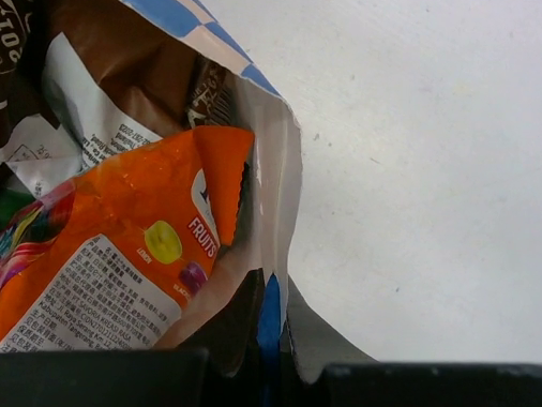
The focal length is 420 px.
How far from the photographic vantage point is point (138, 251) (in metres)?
0.132

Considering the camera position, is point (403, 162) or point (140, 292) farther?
point (403, 162)

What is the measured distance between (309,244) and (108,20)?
1.051 feet

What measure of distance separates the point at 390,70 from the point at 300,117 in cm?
9.7

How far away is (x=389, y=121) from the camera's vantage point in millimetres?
416

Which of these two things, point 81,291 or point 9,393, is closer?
point 9,393

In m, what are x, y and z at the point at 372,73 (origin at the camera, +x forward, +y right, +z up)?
(0.407, 0.096, 0.123)

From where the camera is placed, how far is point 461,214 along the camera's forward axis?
0.442 metres

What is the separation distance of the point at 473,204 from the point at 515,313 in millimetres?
144

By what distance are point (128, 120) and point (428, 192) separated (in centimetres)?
36.1

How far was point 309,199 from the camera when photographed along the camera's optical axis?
0.421m

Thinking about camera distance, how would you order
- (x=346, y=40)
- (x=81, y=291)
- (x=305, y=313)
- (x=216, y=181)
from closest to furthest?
(x=305, y=313), (x=81, y=291), (x=216, y=181), (x=346, y=40)

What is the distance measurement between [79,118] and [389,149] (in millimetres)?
335

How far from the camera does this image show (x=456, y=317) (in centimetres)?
46.2

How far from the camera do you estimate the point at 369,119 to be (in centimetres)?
41.4

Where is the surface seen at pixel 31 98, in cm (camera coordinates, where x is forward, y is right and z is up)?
(13.8, -7.7, 3.4)

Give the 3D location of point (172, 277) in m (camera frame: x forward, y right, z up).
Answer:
(0.139, -0.033, -0.025)

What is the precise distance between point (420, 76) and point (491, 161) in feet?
0.384

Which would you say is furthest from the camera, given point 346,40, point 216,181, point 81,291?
point 346,40

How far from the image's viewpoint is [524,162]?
0.440 metres

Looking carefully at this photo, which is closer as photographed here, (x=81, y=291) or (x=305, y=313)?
(x=305, y=313)

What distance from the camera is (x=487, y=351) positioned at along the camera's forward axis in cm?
47.5

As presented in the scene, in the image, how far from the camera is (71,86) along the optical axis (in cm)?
13.8
